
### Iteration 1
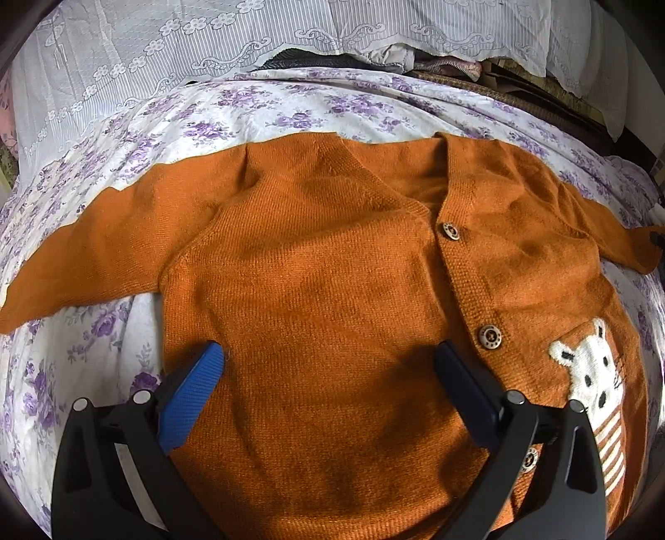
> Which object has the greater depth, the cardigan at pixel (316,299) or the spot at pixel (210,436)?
the cardigan at pixel (316,299)

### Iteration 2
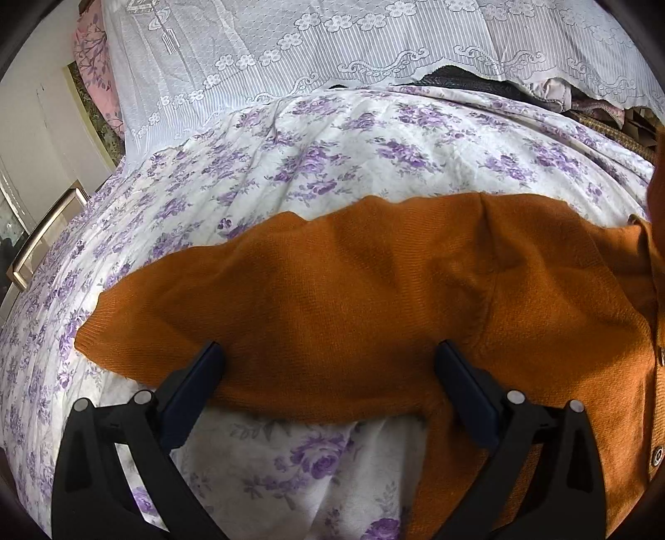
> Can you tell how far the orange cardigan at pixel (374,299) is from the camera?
11 cm
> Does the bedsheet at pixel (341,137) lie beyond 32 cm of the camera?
no
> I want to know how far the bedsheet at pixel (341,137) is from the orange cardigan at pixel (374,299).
19 cm
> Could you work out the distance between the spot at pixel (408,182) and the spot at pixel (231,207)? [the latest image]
14 cm
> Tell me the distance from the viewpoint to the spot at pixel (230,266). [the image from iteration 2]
13 cm
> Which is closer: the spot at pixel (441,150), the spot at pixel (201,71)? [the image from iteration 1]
the spot at pixel (441,150)
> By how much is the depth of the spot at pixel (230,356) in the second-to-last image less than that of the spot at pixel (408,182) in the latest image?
8 cm
